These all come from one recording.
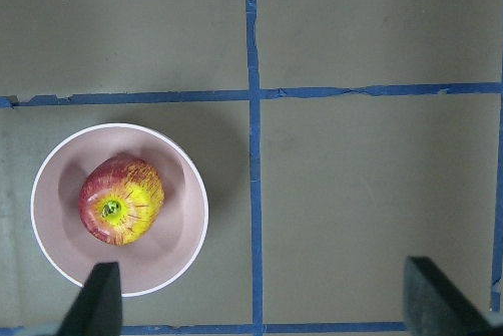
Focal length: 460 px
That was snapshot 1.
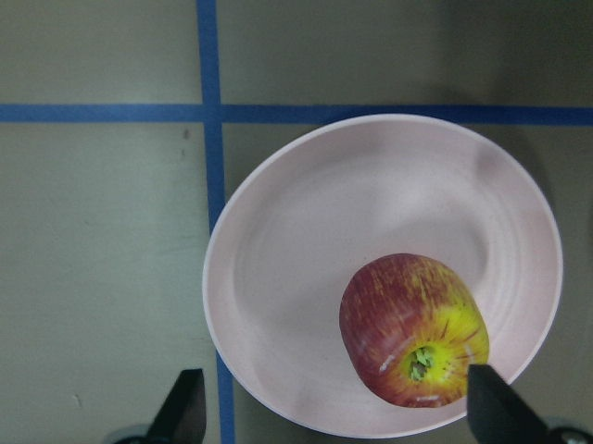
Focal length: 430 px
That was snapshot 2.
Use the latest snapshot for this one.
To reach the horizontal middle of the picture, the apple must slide left.
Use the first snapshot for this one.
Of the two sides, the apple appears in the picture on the left.
